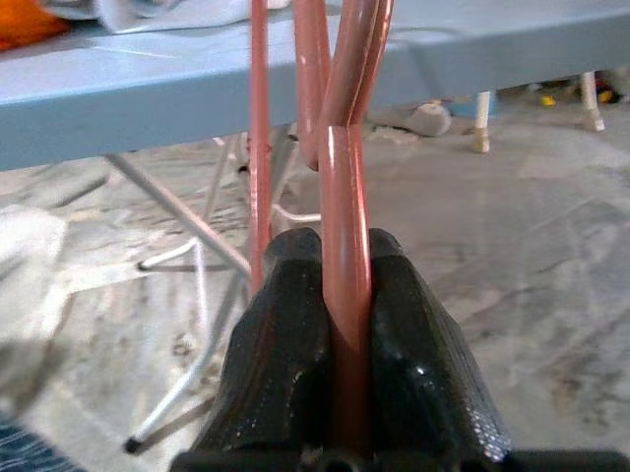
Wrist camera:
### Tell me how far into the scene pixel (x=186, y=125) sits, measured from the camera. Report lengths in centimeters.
About 24.1 cm.

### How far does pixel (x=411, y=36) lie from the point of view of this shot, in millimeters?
About 245 mm.

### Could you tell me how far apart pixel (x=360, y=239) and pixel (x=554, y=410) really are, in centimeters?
About 94.7 cm.

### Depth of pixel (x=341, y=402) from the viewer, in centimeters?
About 6.1 cm.

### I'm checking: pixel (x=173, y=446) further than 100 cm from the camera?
No.

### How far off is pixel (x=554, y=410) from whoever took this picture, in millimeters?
About 803 mm.

